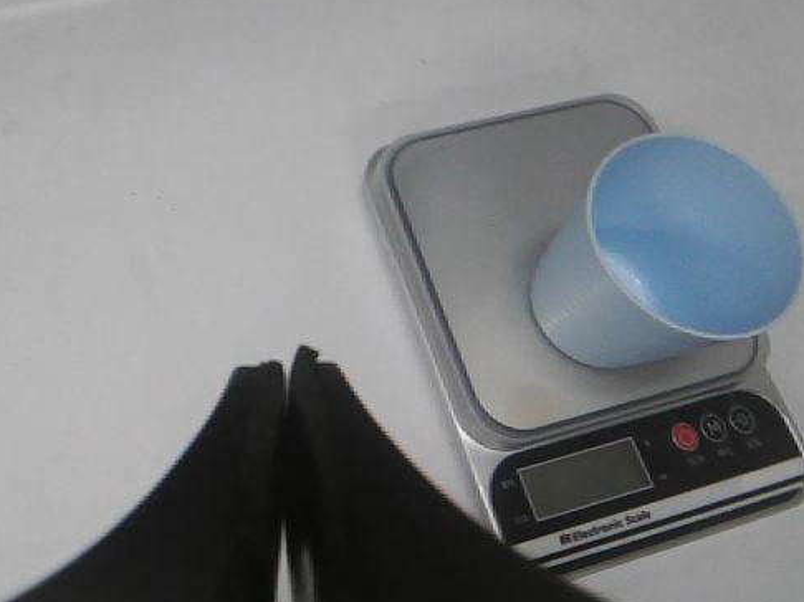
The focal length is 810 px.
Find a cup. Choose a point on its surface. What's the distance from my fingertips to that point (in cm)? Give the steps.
Where the fingertips would meet: at (281, 466), depth: about 11.6 cm
Cup: at (662, 250), depth: about 32.3 cm
Ahead = object depth - fingertip depth = 32.3 - 11.6 = 20.7 cm
Right of the fingertips: about 14.9 cm
Down from the fingertips: about -2.7 cm
Distance = sqrt(ahead^2 + right^2 + down^2) = sqrt(20.7^2 + 14.9^2 + (-2.7)^2) = 25.6 cm
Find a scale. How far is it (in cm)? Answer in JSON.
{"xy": [480, 219], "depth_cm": 35.3}
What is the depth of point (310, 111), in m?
0.408
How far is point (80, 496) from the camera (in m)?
0.326
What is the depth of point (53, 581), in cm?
6.4
